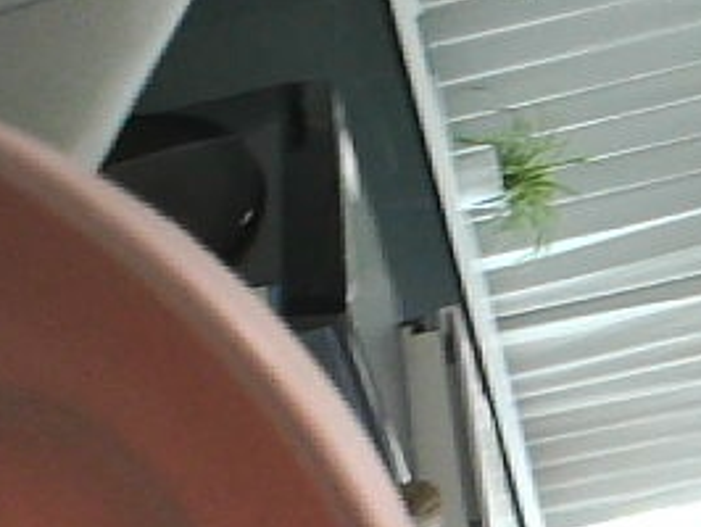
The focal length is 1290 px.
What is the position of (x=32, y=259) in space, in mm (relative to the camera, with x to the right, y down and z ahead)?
(-31, 0, 129)

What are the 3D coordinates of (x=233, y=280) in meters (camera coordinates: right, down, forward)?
(-0.009, 0.001, 0.105)

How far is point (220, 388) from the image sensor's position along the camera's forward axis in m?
0.130

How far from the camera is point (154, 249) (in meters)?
0.098

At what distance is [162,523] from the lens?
0.147m

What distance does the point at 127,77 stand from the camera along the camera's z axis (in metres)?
1.073

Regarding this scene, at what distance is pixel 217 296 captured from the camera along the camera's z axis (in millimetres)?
98

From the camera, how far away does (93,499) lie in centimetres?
15.0

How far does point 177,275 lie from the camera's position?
0.321 ft

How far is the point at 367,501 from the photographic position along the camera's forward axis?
0.312 ft

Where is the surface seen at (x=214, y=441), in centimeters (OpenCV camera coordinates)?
(-1.4, 1.9, 13.7)

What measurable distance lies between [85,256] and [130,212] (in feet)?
0.087

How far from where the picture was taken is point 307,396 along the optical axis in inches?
3.87
